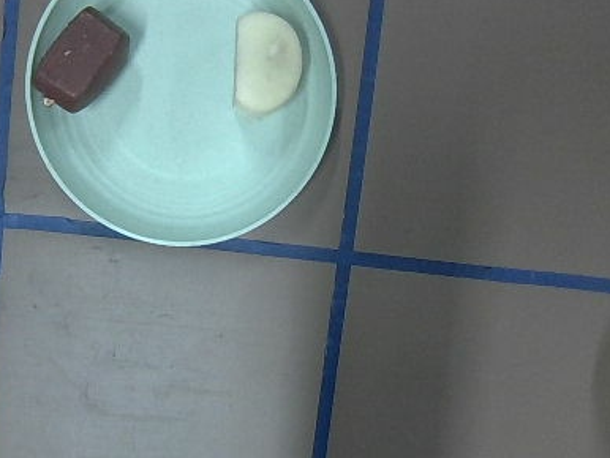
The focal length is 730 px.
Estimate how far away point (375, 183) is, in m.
0.502
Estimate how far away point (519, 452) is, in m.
0.521
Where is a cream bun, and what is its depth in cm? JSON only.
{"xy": [269, 62], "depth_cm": 45.5}
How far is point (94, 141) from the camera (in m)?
0.493
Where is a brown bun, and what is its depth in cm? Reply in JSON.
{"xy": [78, 59], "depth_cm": 45.1}
